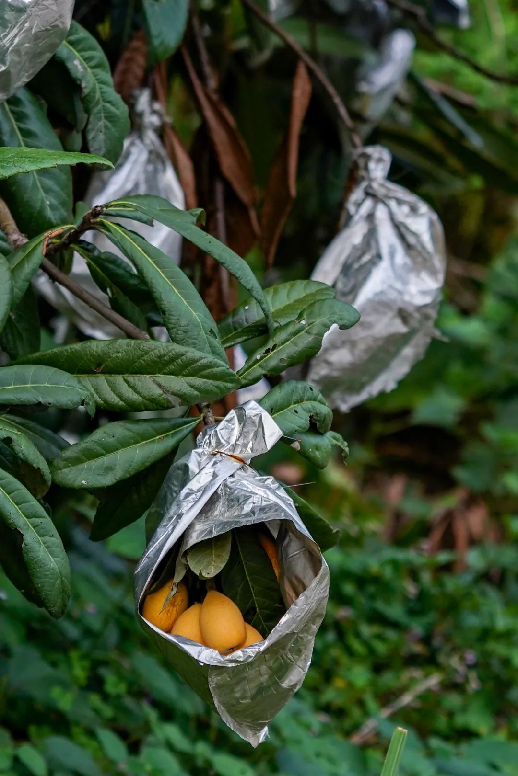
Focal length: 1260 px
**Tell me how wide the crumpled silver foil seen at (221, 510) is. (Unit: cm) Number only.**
12.7

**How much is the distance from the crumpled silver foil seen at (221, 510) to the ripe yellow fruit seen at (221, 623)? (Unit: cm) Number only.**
7.5

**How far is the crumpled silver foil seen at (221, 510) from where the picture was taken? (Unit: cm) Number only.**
85.3

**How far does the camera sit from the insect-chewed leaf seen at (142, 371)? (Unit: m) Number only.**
0.882

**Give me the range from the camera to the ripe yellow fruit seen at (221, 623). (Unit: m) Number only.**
0.837

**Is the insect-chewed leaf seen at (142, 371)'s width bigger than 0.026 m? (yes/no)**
yes

